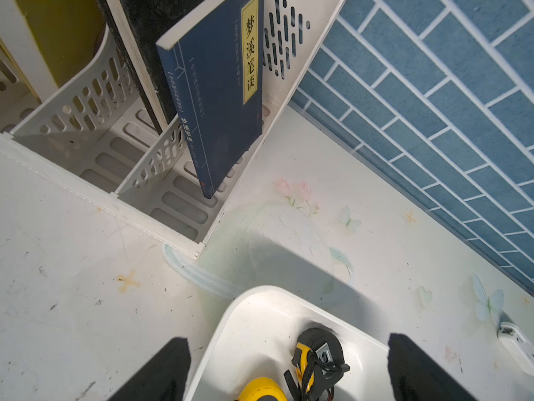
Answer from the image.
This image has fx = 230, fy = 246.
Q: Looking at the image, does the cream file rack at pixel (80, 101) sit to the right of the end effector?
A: nope
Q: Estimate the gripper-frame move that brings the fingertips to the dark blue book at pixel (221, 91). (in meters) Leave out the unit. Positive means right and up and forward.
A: [-0.061, 0.079, 0.173]
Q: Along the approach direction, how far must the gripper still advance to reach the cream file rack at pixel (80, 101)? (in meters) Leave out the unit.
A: 0.179
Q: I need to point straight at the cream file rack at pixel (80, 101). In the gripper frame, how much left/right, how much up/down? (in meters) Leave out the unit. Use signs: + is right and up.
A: [-0.197, 0.071]
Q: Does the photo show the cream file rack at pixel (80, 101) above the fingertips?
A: yep
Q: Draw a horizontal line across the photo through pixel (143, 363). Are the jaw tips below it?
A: nope
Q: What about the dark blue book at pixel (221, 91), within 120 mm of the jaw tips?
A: nope
